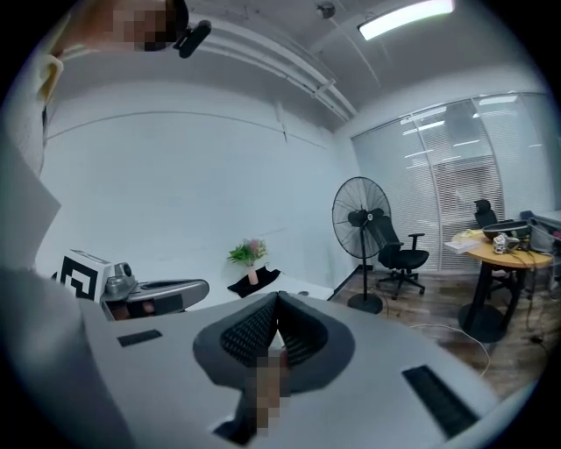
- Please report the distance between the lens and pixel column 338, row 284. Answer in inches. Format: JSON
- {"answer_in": 66.5}
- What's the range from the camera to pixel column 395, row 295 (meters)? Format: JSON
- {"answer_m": 1.157}
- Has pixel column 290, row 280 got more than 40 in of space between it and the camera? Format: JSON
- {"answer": false}
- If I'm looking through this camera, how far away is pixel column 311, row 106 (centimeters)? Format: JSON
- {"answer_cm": 184.1}
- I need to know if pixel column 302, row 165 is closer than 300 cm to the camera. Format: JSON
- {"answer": true}
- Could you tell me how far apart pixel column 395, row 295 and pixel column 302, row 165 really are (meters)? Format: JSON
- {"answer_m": 1.900}
